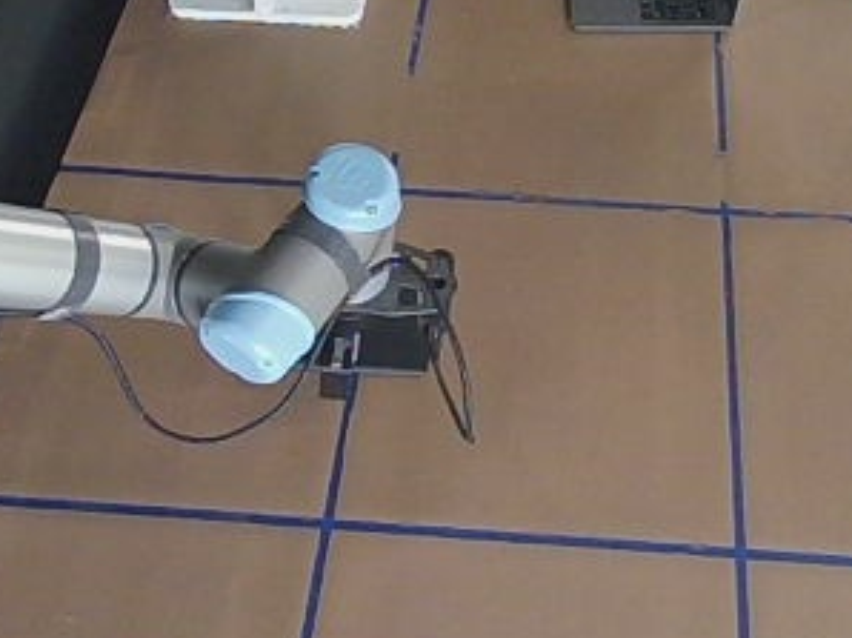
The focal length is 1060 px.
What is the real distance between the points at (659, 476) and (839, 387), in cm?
21.8
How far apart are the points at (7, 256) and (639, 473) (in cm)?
61.6
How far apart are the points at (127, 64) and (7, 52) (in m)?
0.141
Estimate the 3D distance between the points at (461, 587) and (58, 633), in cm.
36.9
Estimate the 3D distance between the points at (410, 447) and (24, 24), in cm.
77.0
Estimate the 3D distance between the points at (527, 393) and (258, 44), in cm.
62.0
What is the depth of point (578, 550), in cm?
100.8
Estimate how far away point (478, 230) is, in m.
1.222
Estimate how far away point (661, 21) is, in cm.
140.7
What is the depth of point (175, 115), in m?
1.321
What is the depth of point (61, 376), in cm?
111.5
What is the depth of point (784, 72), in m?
1.367
